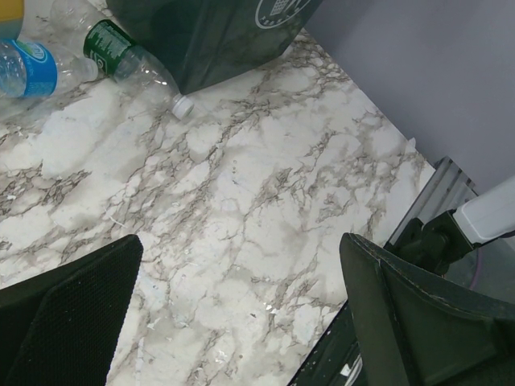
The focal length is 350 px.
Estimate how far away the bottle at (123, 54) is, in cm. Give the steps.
Physical size ≈ 5.9 cm
Edges: (108, 74), (134, 42)
Size in the image = √((134 − 108)² + (74 − 42)²) = 41 px
Depth = focal length × physical size / size in the image = 350 × 5.9 / 41 = 50.4 cm
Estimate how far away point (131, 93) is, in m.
0.524
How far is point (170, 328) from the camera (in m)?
0.420
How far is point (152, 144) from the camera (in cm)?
50.5
